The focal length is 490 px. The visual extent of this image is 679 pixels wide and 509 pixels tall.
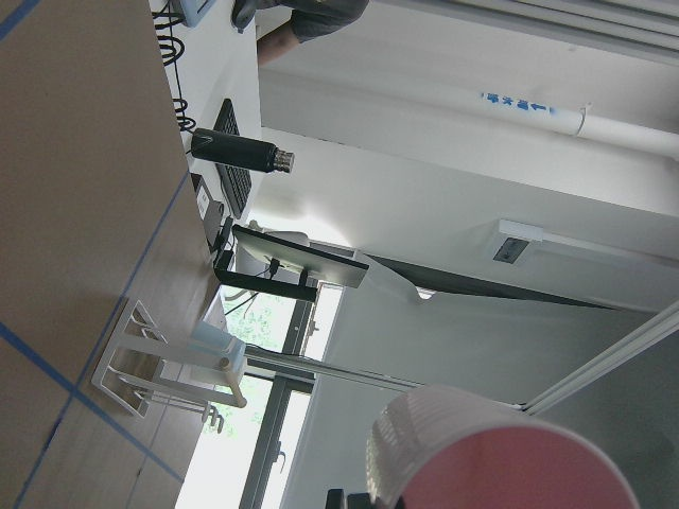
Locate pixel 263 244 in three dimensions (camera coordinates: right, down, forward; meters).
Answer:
(-0.178, -0.030, 1.146)

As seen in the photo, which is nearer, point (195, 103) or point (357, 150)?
point (195, 103)

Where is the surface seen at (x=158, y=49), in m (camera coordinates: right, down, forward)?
(-0.238, -0.273, 0.646)

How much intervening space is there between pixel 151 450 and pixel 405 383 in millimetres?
768

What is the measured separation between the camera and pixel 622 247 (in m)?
2.668

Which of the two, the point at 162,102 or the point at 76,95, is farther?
the point at 162,102

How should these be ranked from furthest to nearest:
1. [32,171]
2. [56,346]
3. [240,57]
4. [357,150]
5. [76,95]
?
[357,150], [240,57], [56,346], [76,95], [32,171]

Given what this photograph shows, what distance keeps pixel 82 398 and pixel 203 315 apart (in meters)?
0.474

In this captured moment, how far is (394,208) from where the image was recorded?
2.778m

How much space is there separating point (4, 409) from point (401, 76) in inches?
92.38

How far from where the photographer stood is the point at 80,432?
0.667m

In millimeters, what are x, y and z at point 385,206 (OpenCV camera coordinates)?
(256, -288, 2776)

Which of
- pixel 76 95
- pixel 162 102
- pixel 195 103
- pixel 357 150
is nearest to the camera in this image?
pixel 76 95

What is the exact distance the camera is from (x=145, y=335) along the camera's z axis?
801 millimetres

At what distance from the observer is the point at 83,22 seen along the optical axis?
19.02 inches

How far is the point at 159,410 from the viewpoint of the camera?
0.977 meters

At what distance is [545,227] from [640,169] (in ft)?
1.749

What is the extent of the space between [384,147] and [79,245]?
2022 millimetres

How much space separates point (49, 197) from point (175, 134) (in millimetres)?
298

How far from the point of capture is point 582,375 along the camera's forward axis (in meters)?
1.160

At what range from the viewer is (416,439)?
0.659ft

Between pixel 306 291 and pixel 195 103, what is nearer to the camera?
pixel 195 103

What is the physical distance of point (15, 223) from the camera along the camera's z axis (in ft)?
1.489
